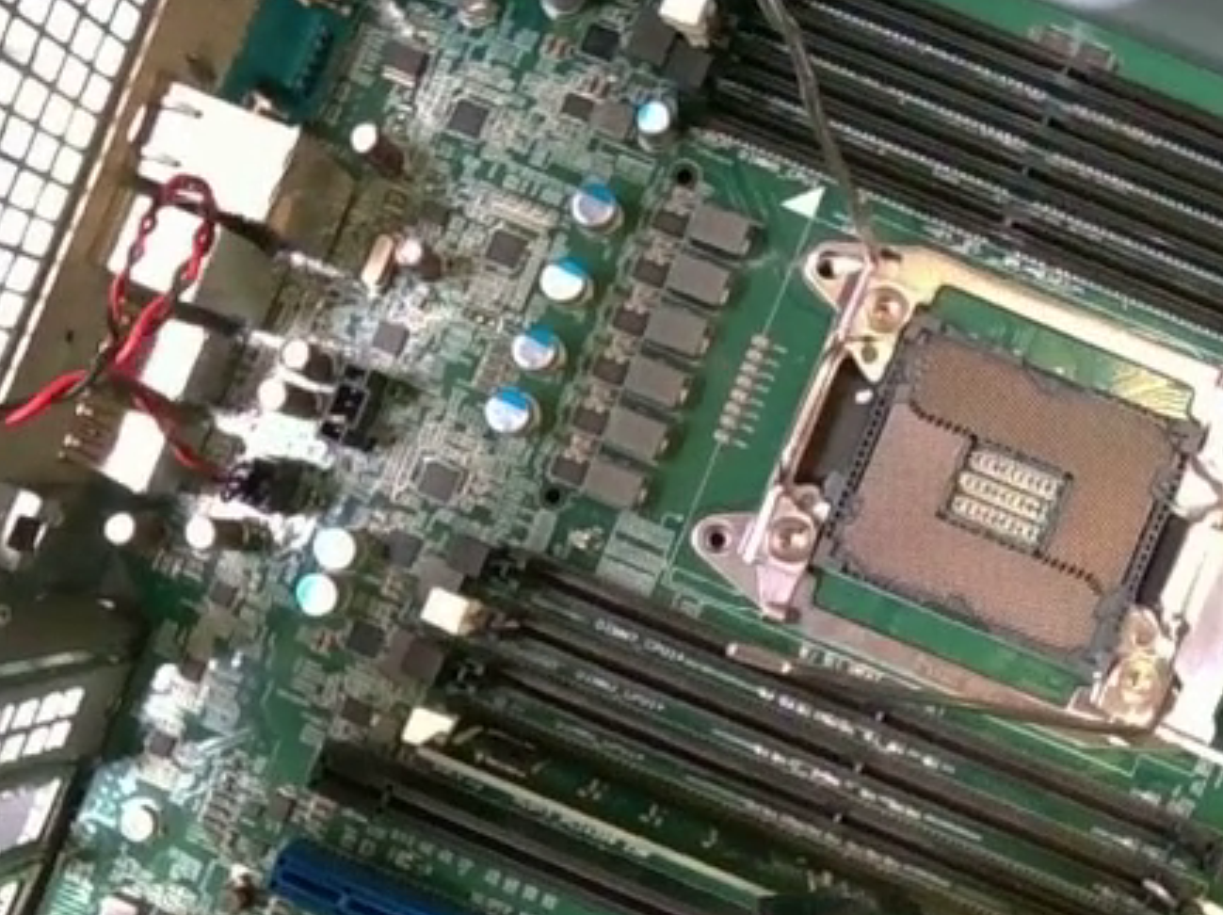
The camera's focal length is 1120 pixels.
Input: To pick up the CPU socket at (1015, 481), how wide is it across?
Output: 5.8 centimetres
Input: How far does the CPU socket at (1015, 481) lie from the point of view of this shot?
Output: 21.1 centimetres
